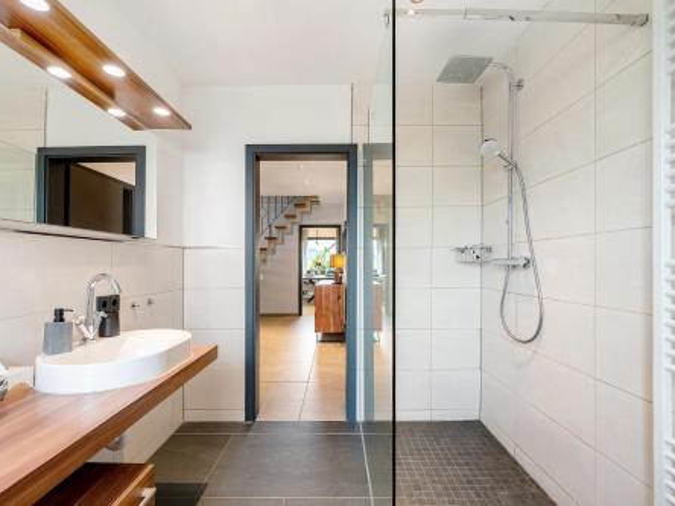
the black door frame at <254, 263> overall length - 1.87m
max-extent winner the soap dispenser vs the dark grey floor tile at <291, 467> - the dark grey floor tile
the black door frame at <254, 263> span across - 0.74m
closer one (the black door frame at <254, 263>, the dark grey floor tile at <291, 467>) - the dark grey floor tile
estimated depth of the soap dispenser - 1.65m
